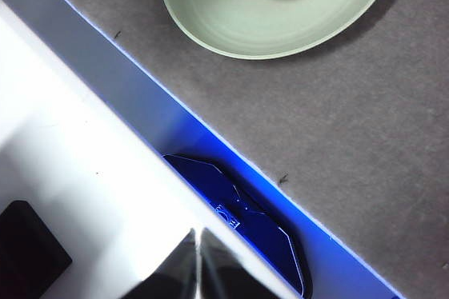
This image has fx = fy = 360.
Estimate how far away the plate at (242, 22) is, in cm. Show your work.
True size: about 15.1 cm
Edges: (174, 19), (356, 19)
Size in pixels = 356 - 174 = 182 px
Depth = focal length * true size / size in pixels = 360 * 15.1 / 182 = 29.9 cm
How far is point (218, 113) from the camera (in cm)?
32.2
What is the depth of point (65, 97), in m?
0.376
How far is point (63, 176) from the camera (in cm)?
36.4
